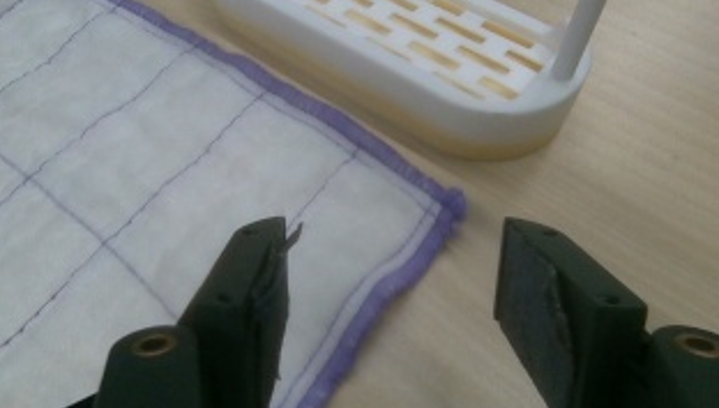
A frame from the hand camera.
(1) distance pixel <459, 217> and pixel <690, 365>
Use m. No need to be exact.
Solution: 0.11 m
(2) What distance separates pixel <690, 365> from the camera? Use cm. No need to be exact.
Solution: 6 cm
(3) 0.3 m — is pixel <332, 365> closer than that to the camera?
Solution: Yep
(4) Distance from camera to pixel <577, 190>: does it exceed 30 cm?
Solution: Nope
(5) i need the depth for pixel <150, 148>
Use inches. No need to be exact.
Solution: 7 in
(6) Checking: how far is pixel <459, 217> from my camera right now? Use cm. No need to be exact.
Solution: 17 cm
